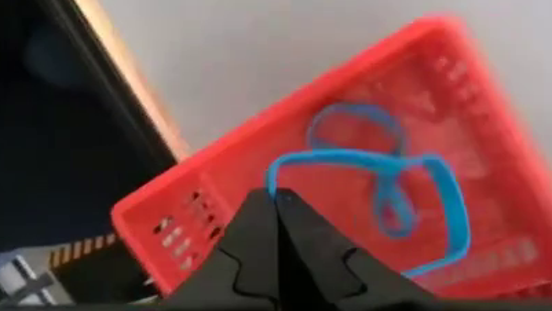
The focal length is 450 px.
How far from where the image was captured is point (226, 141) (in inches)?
6.15

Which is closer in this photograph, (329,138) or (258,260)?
(258,260)

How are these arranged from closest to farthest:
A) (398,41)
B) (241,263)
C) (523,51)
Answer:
(241,263) → (398,41) → (523,51)

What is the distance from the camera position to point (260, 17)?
7.63 inches

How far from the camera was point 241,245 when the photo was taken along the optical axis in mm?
75

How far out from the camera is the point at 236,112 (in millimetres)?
216

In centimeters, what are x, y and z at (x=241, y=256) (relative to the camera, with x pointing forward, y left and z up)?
(7.1, 0.6, -1.6)

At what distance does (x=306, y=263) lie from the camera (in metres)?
0.074

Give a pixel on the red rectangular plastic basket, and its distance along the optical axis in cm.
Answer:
[431, 79], 18.1 cm

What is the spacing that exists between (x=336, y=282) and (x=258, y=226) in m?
0.021

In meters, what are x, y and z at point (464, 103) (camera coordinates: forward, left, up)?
(0.181, -0.072, 0.020)

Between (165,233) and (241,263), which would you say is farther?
(165,233)

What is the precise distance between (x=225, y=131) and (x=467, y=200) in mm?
112

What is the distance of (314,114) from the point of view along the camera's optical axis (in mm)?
198

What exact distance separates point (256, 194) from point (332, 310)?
42 mm

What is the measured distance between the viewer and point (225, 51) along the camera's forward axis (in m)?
0.206

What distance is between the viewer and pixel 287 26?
192 millimetres
